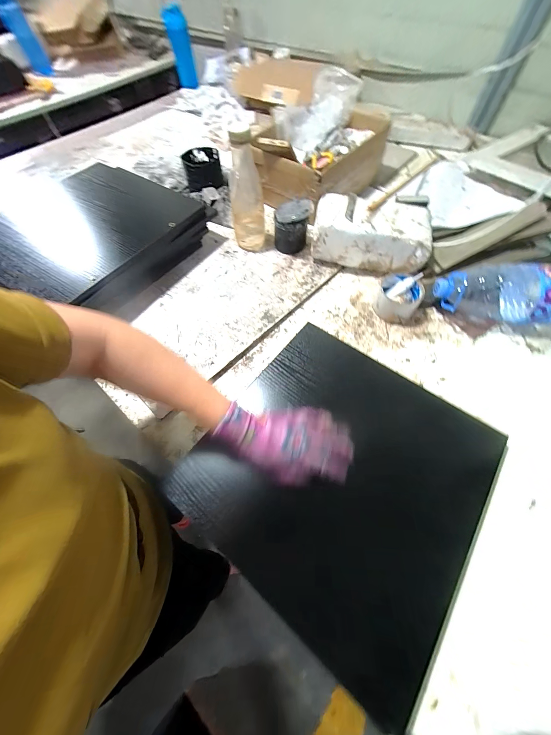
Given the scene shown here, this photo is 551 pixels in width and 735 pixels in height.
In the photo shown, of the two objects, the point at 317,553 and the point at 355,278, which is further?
the point at 355,278

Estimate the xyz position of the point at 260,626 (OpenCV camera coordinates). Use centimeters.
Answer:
(-5.5, 95.8, 95.8)

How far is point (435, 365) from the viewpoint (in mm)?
490

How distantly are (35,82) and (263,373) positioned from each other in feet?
8.981

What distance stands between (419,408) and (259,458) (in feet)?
0.978

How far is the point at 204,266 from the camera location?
2.080ft

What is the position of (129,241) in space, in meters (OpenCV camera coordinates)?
(-0.294, -0.254, 0.522)

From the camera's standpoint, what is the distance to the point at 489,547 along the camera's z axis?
361 millimetres

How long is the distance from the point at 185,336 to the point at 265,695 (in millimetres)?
1203

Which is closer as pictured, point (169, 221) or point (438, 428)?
point (438, 428)

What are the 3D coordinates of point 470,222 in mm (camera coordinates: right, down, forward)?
(451, -335, 601)

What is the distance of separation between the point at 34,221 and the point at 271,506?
1.436m

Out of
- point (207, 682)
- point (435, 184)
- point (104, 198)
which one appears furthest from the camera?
point (207, 682)

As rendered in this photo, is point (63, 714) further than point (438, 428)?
No

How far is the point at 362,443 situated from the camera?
0.494 meters

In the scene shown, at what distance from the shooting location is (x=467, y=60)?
82.0cm

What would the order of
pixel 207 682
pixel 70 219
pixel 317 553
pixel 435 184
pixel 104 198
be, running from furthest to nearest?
pixel 70 219
pixel 207 682
pixel 435 184
pixel 104 198
pixel 317 553

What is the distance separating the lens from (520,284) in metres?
0.485

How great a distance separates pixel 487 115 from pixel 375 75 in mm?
432

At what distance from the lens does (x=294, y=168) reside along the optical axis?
616mm

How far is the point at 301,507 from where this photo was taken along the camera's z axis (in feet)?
1.565

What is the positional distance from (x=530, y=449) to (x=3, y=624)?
23.69 inches

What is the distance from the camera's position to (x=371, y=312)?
21.84 inches
